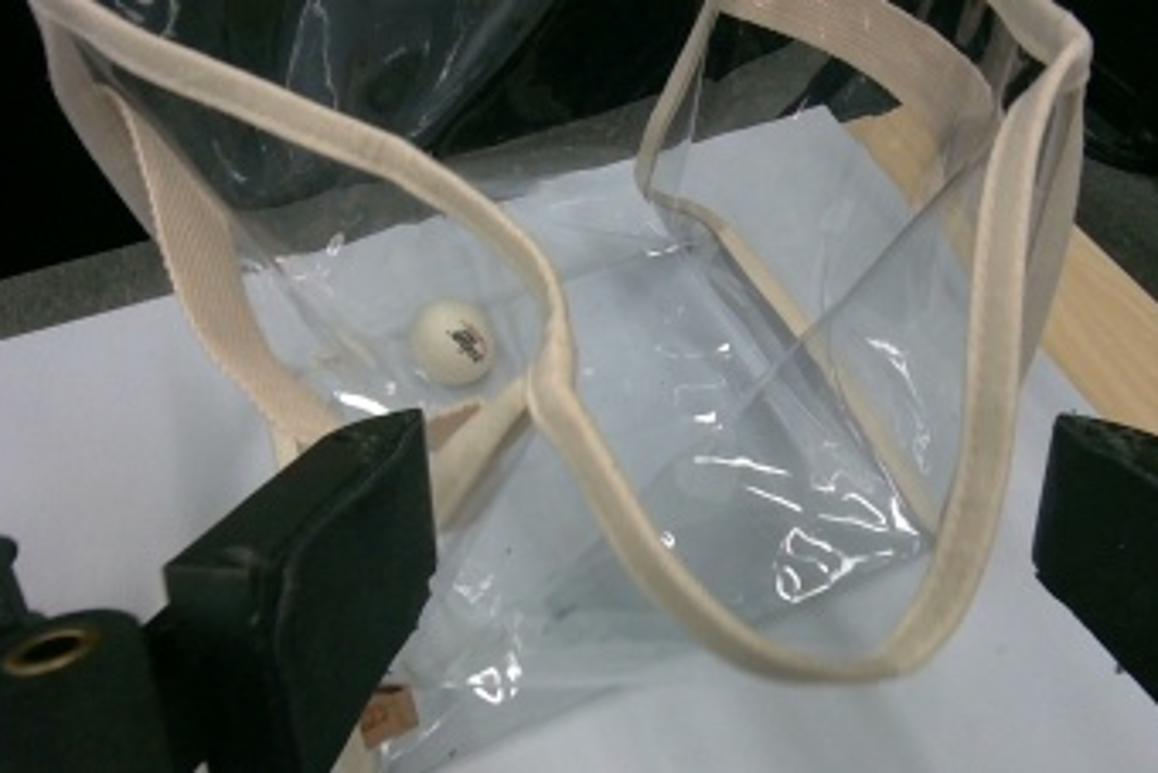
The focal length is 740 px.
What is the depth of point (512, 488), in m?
0.324
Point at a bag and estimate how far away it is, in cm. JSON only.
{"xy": [693, 277], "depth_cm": 39.0}
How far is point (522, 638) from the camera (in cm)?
28.9
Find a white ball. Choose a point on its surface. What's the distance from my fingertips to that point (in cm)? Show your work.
Where the fingertips would meet: pixel (731, 447), depth ≈ 11.2 cm
White ball: pixel (451, 335), depth ≈ 36.9 cm
Forward = object depth - fingertip depth = 36.9 - 11.2 = 25.7 cm
Right of the fingertips ≈ -11.9 cm
Down from the fingertips ≈ -4.1 cm
Total distance = sqrt(forward^2 + right^2 + down^2) = sqrt(25.7^2 + (-11.9)^2 + (-4.1)^2) = 28.6 cm
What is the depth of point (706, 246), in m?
0.400
